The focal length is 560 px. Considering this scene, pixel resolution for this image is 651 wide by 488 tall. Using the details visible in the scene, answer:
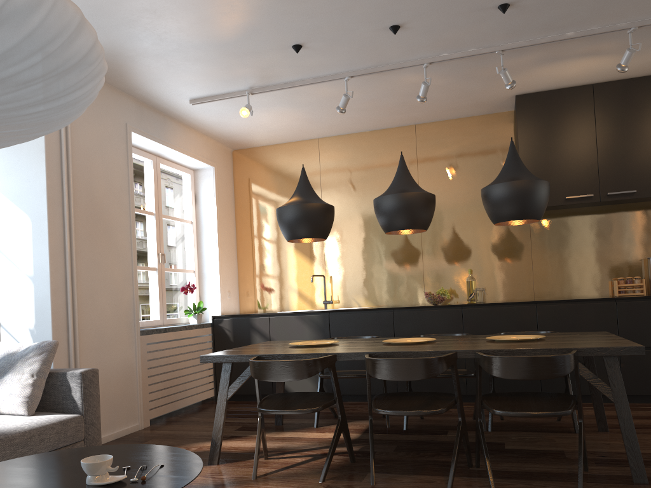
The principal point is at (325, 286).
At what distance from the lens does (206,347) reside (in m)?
5.73

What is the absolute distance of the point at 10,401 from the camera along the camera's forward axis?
3110 millimetres

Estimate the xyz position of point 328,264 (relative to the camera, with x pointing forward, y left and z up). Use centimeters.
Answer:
(619, -4, 24)

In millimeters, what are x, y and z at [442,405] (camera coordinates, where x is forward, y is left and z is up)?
(3010, -625, -636)

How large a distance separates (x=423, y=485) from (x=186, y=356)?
307 centimetres

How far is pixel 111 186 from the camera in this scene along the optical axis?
4.46 meters

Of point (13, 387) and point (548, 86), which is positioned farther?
point (548, 86)

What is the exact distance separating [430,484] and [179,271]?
3.71 meters

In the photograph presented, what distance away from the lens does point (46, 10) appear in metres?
1.10

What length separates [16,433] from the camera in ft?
9.22

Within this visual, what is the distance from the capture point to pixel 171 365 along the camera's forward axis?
5.10 metres

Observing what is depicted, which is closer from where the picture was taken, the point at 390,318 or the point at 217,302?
the point at 390,318

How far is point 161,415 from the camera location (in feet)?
17.0

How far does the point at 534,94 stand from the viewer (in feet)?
16.8

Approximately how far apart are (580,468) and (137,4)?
3.53 meters

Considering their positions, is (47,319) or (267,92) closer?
(47,319)

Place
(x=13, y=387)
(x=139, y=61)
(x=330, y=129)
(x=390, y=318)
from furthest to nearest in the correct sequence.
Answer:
(x=330, y=129) → (x=390, y=318) → (x=139, y=61) → (x=13, y=387)

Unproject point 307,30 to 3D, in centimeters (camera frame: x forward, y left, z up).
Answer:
(374, 12, 170)

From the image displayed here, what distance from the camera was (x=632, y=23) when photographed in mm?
3858

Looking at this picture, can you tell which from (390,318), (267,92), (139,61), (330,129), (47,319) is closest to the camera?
(47,319)

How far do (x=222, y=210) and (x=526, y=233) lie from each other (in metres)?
3.22

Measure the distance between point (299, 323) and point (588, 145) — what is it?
10.2 ft

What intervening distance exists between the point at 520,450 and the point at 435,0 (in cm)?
282
